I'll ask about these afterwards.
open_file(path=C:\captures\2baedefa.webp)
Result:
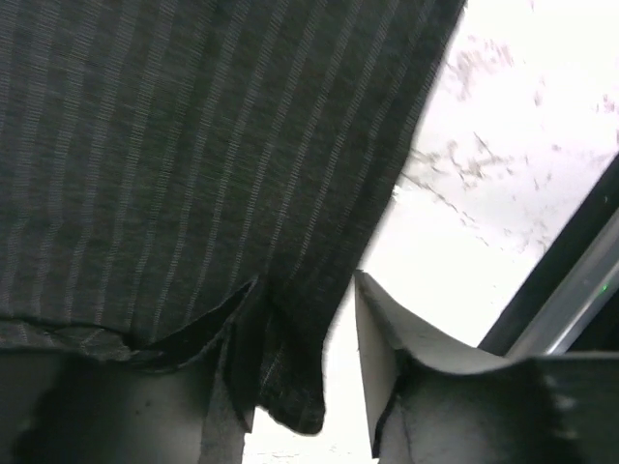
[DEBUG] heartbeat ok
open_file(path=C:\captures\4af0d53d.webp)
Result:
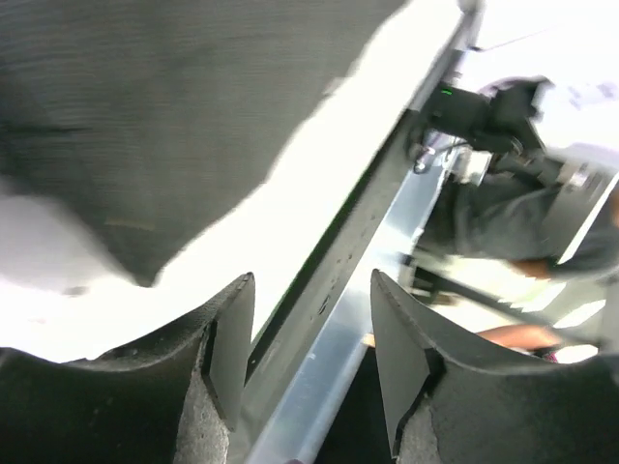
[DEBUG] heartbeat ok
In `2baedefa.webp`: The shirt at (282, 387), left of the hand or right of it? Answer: left
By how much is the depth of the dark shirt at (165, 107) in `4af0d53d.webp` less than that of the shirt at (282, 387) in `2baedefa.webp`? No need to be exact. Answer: 39 mm
